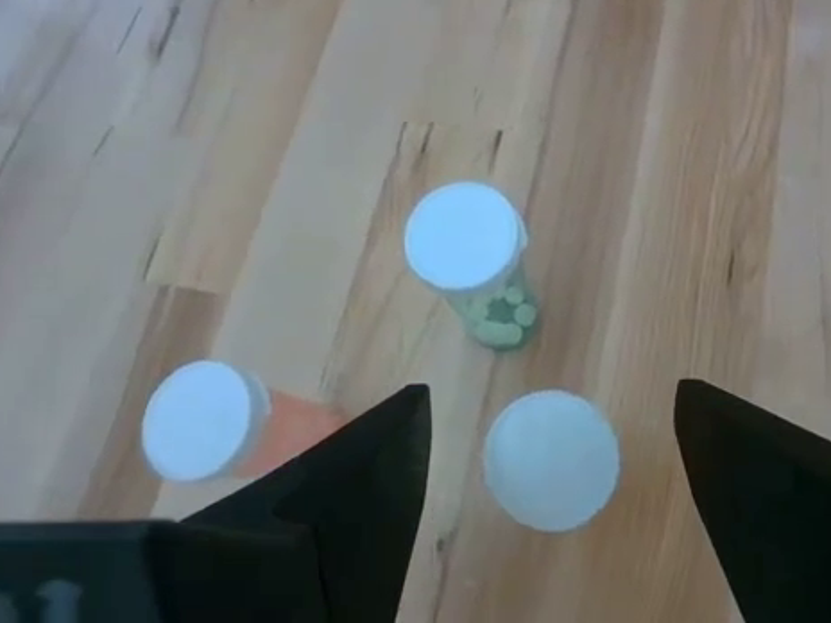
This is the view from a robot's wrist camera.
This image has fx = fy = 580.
For the tool tip to get to the wide white-capped medicine bottle @ x=464, y=235, move it 1.7 centimetres to the left, 2.6 centimetres up and 3.0 centimetres forward.
For the TCP to aim directly at the white round bottle cap @ x=552, y=441, the required in-plane correction is 0.1 centimetres to the right and 0.7 centimetres down.
